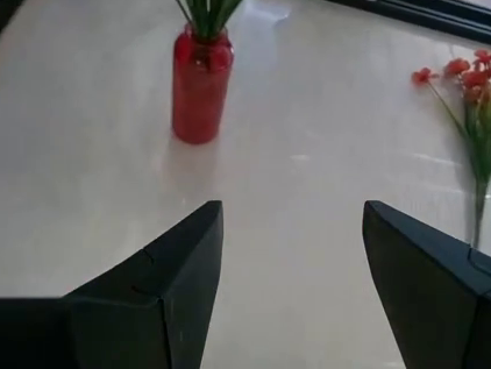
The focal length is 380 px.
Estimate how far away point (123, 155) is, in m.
0.373
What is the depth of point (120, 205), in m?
0.349
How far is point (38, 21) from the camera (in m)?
0.430
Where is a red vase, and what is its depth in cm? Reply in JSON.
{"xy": [201, 83], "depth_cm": 32.4}
